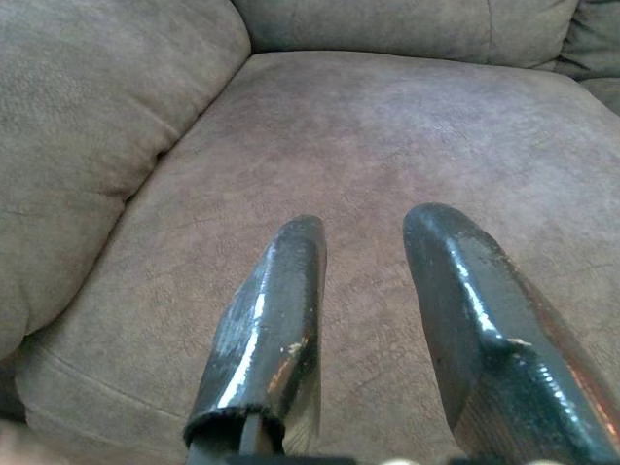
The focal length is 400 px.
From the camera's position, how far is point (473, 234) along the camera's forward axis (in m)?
0.074

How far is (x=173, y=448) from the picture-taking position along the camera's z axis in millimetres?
258

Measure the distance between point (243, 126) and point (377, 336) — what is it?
0.768 feet

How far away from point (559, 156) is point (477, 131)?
2.85 inches

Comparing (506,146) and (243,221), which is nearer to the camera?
(243,221)

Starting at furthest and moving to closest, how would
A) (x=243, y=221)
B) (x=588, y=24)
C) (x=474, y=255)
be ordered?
(x=588, y=24) > (x=243, y=221) > (x=474, y=255)

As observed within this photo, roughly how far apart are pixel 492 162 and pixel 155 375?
305 millimetres

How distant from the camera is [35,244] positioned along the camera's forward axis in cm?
22.8

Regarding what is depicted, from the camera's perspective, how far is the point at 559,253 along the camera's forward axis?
10.72 inches

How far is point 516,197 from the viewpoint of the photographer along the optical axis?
303mm

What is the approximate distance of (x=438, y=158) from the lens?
1.087ft

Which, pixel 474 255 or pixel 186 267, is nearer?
pixel 474 255

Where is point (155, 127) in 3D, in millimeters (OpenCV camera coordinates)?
(-134, -91, 335)

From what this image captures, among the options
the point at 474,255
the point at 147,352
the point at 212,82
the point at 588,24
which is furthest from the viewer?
the point at 588,24

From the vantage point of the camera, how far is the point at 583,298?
0.840 ft

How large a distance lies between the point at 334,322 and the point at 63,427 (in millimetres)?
194

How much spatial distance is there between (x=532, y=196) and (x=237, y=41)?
407 mm

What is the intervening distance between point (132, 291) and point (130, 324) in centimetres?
2.2

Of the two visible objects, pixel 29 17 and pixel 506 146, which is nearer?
pixel 29 17

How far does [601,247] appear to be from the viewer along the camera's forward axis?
277mm

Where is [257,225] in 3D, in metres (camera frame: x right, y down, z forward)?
(-0.039, -0.006, 0.287)

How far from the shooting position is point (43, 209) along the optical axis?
0.770ft

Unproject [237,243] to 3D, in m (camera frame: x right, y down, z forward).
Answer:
(-0.051, 0.008, 0.279)
